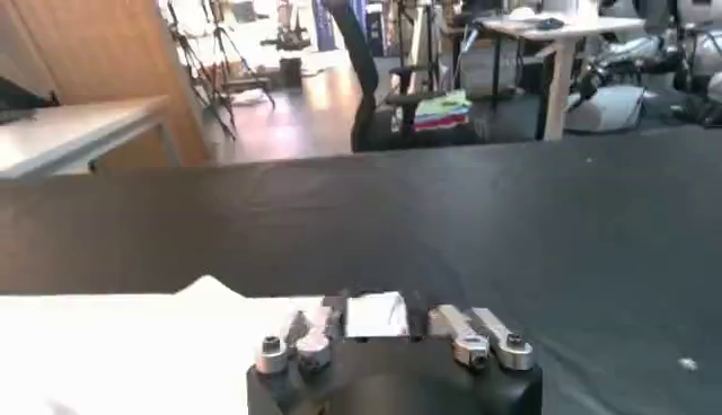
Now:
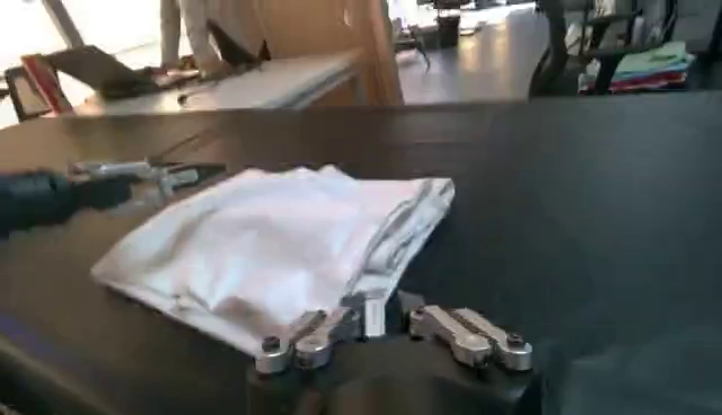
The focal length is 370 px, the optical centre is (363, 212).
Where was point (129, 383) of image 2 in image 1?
out of view
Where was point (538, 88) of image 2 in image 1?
[358, 130]
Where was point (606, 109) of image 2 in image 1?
[346, 174]
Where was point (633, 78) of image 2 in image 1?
[432, 120]
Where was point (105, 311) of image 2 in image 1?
out of view
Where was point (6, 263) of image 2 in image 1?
out of view
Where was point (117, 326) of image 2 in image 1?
out of view
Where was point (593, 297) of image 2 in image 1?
out of view
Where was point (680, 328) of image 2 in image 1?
out of view
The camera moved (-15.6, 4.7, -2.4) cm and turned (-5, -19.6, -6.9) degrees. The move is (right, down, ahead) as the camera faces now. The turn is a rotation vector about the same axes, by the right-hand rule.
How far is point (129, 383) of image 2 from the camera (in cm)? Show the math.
Same point in image 1: out of view, so can't triangulate
Depth ≈ 24.1 cm
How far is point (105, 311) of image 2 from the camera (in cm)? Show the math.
Same point in image 1: out of view, so can't triangulate
Depth ≈ 30.8 cm
